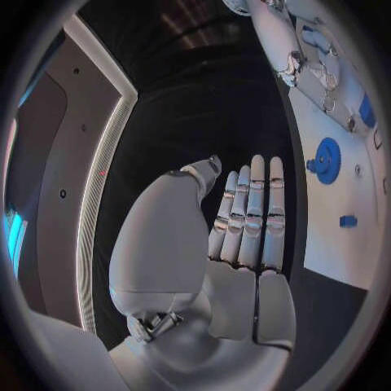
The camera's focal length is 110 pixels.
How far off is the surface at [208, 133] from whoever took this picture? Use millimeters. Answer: 646 millimeters
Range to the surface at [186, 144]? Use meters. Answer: 0.688 meters
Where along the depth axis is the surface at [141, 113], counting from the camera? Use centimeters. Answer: 100.5 centimeters
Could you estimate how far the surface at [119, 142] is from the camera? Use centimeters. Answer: 102.7 centimeters
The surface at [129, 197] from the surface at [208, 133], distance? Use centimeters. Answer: 69.0 centimeters
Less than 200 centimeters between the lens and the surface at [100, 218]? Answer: Yep
